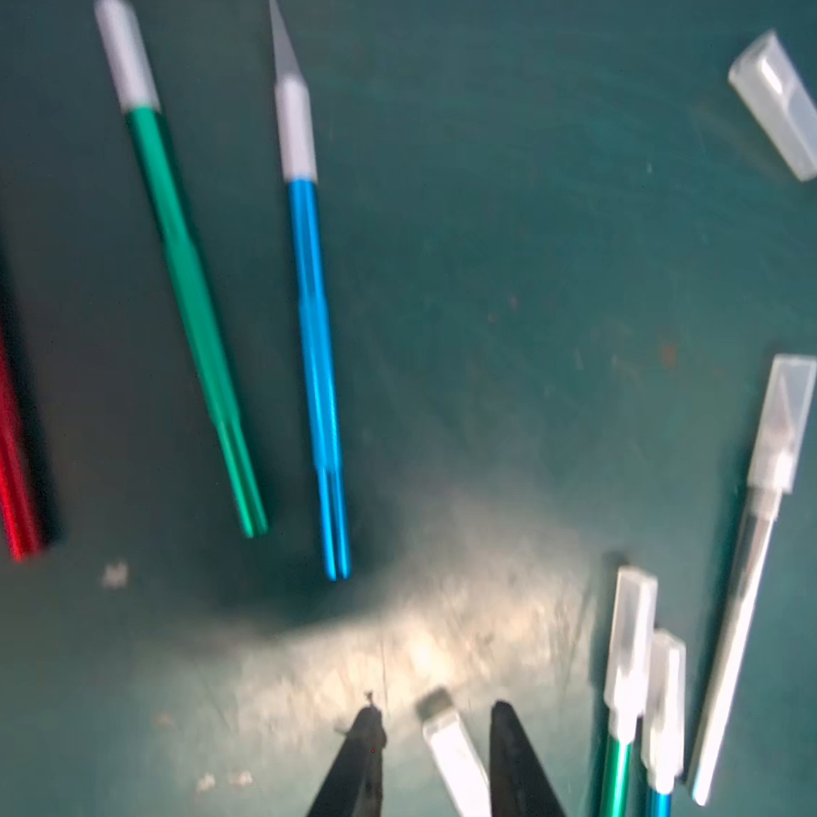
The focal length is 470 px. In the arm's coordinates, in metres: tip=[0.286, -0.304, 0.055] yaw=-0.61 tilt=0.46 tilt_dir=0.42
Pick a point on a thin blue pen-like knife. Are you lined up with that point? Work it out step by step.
Thin blue pen-like knife: at (290, 84)
Going straight down, the gripper lands at: (400, 614)
Error right in the picture ≈ -0.026 m
Error up in the picture ≈ 0.127 m
Picture right, in the arm's axes = (cos(yaw), sin(yaw)) = (cos(-0.61), sin(-0.61)) = (0.820, -0.573)
Picture up, in the arm's axes = (-sin(yaw), cos(yaw)) = (0.573, 0.820)
Move = error right * picture right + error up * picture up = -0.026 * (0.820, -0.573) + 0.127 * (0.573, 0.820) = (0.051, 0.119) m
New position = tip + move = (0.286, -0.304) + (0.051, 0.119) = (0.337, -0.185) m
Length of the move = sqrt(0.051^2 + 0.119^2) = 0.129 m
Lined up (within 0.02 m)? 0.129 >= 0.02, so no
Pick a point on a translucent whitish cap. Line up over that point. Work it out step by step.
Translucent whitish cap: at (793, 375)
Going straight down, the gripper lands at: (400, 614)
Error right in the picture ≈ 0.125 m
Error up in the picture ≈ 0.063 m
Picture right, in the arm's axes = (cos(yaw), sin(yaw)) = (cos(-0.61), sin(-0.61)) = (0.820, -0.573)
Picture up, in the arm's axes = (-sin(yaw), cos(yaw)) = (0.573, 0.820)
Move = error right * picture right + error up * picture up = 0.125 * (0.820, -0.573) + 0.063 * (0.573, 0.820) = (0.139, -0.020) m
New position = tip + move = (0.286, -0.304) + (0.139, -0.020) = (0.425, -0.324) m
Length of the move = sqrt(0.139^2 + (-0.020)^2) = 0.140 m
Lined up before the move (within 0.02 m)? 0.140 >= 0.02, so no
